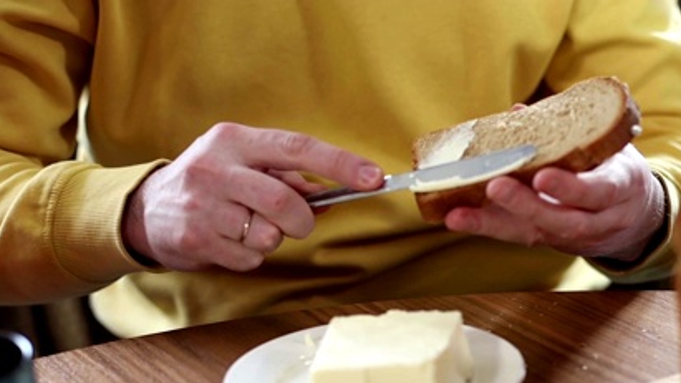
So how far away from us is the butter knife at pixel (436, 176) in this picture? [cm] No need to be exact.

113 cm

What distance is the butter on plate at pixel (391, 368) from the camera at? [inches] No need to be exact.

40 in

